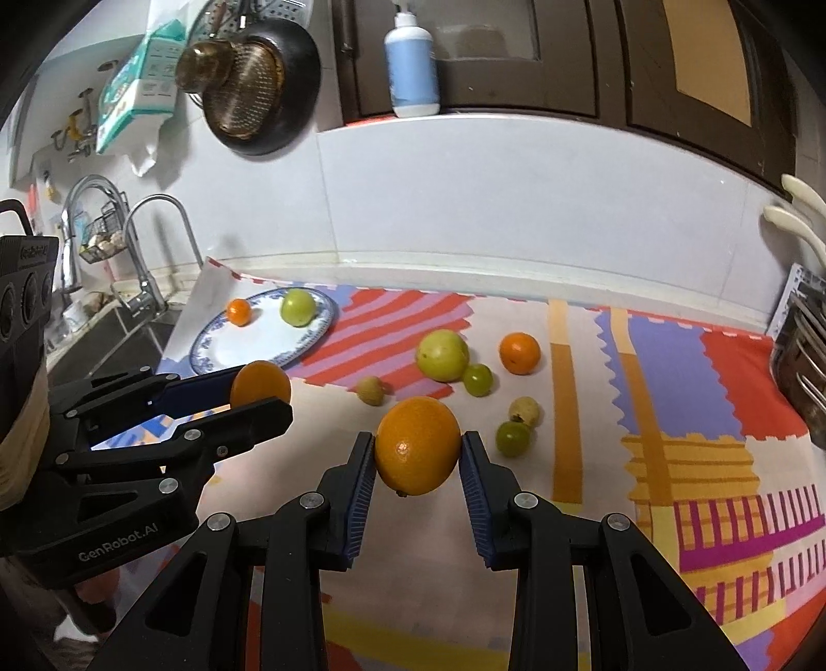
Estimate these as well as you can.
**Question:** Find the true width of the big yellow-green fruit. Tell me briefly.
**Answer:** The width of the big yellow-green fruit is 5.0 cm.

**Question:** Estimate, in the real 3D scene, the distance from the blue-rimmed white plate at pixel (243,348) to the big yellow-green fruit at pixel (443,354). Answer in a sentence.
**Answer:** Going straight from the blue-rimmed white plate to the big yellow-green fruit covers 27.4 cm.

